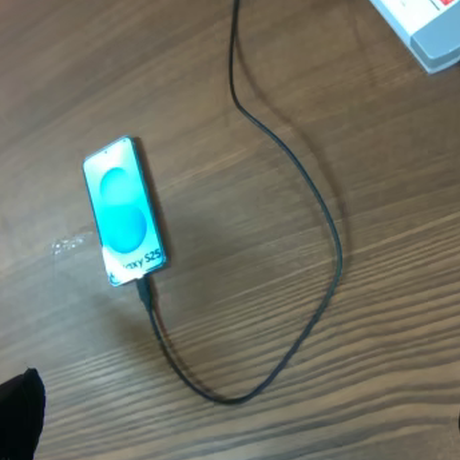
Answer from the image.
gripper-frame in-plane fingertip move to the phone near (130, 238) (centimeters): left: 12.6, down: 11.1
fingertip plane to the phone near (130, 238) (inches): 12.9
